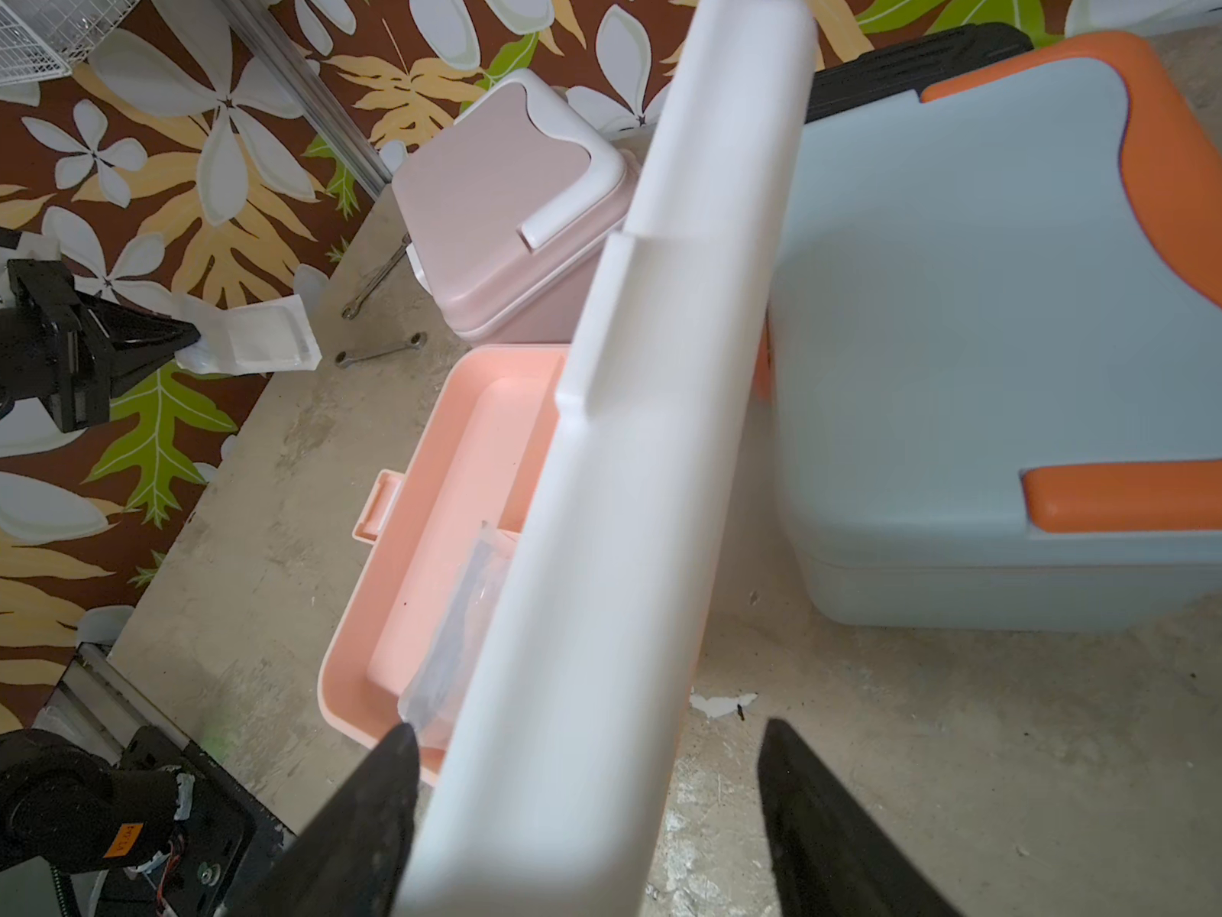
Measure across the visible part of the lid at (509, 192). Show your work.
Real size ≈ 14.9 cm
Edge pixels: (419, 268), (590, 126)
Apparent size = sqrt((590 - 419)^2 + (268 - 126)^2) = 222 px
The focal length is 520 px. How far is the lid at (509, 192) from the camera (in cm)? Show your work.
Distance from the camera = focal length * real size / apparent size = 520 * 14.9 / 222 = 34.9 cm
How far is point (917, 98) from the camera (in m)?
0.24
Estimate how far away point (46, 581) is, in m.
0.59
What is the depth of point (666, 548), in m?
0.07
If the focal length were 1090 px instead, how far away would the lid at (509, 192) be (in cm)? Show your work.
Distance from the camera = focal length * real size / apparent size = 1090 * 14.9 / 222 = 73.2 cm
